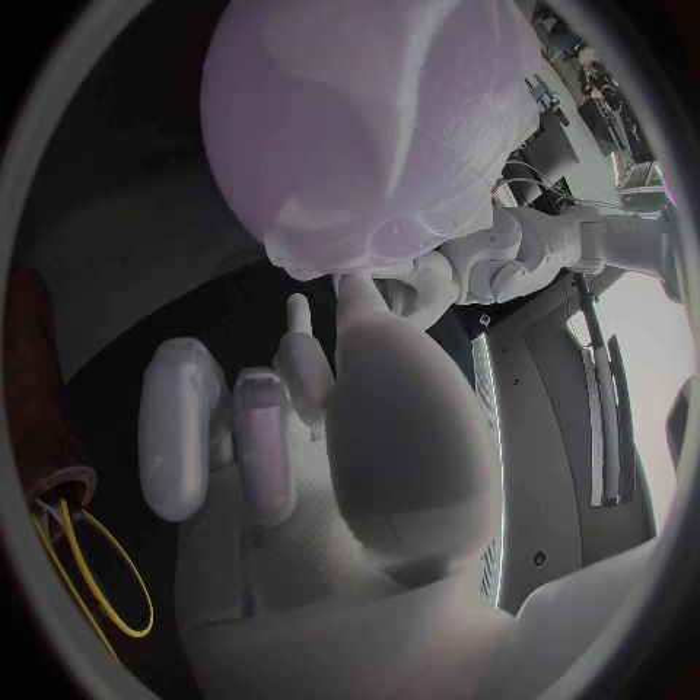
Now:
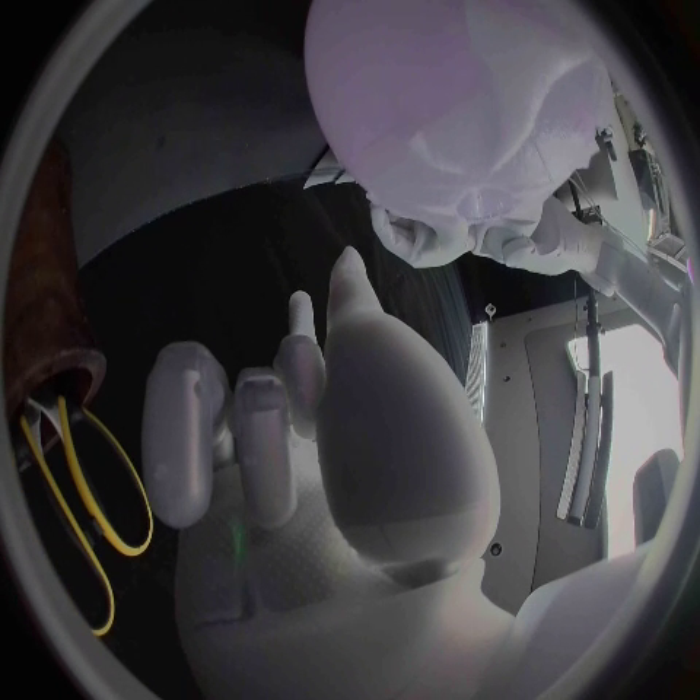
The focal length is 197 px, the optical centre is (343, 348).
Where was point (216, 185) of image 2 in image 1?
[181, 287]
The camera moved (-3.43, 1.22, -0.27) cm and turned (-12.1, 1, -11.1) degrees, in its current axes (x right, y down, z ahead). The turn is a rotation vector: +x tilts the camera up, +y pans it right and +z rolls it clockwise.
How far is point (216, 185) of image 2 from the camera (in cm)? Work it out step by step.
Match in image 1: (181, 287)
Lens distortion: too large to triangulate
Depth by eye ≈ 14.9 cm
